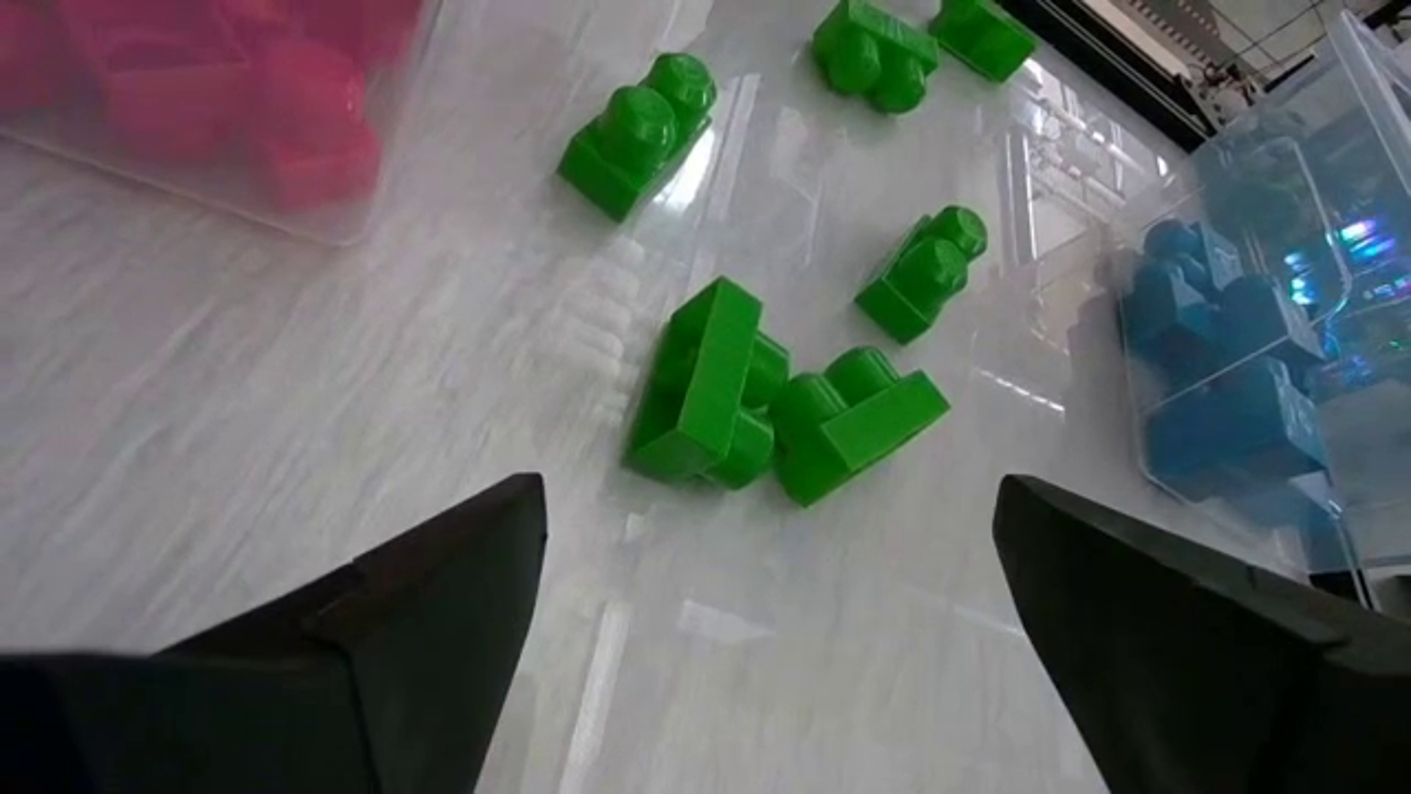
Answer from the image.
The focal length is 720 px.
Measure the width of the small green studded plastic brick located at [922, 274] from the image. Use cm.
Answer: 3.2 cm
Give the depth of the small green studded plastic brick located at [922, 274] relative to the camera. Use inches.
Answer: 11.7 in
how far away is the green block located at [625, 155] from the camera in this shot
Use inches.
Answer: 9.9 in
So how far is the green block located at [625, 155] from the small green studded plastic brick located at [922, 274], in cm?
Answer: 13.2 cm
